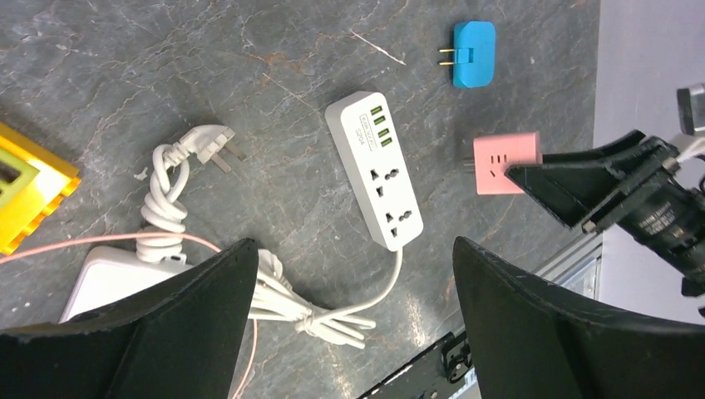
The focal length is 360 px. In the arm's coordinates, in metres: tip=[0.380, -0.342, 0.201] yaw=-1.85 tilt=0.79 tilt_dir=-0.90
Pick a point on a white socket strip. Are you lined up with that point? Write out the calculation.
White socket strip: pixel (377, 179)
Spot straight below the gripper: (244, 173)
Offset right in the picture ~ 0.116 m
Offset up in the picture ~ -0.013 m
Picture right, in the arm's axes = (cos(yaw), sin(yaw)) = (cos(-1.85), sin(-1.85)) = (-0.276, -0.961)
Picture up, in the arm's axes = (-sin(yaw), cos(yaw)) = (0.961, -0.276)
Move = offset right * picture right + offset up * picture up = 0.116 * (-0.276, -0.961) + (-0.013) * (0.961, -0.276) = (-0.045, -0.108) m
Goal = tip + move = (0.380, -0.342) + (-0.045, -0.108) = (0.335, -0.450) m
Length of the move = sqrt((-0.045)**2 + (-0.108)**2) = 0.117 m
Lined up (within 0.02 m)? 0.117 >= 0.02, so no
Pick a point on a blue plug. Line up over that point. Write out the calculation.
Blue plug: pixel (474, 54)
Spot straight below the gripper: (244, 173)
Offset right in the picture ~ 0.238 m
Offset up in the picture ~ 0.106 m
Picture right, in the arm's axes = (cos(yaw), sin(yaw)) = (cos(-1.85), sin(-1.85)) = (-0.276, -0.961)
Picture up, in the arm's axes = (-sin(yaw), cos(yaw)) = (0.961, -0.276)
Move = offset right * picture right + offset up * picture up = 0.238 * (-0.276, -0.961) + 0.106 * (0.961, -0.276) = (0.036, -0.258) m
Goal = tip + move = (0.380, -0.342) + (0.036, -0.258) = (0.416, -0.600) m
Length of the move = sqrt(0.036**2 + (-0.258)**2) = 0.260 m
Lined up to begin with (within 0.02 m)? 0.260 >= 0.02, so no
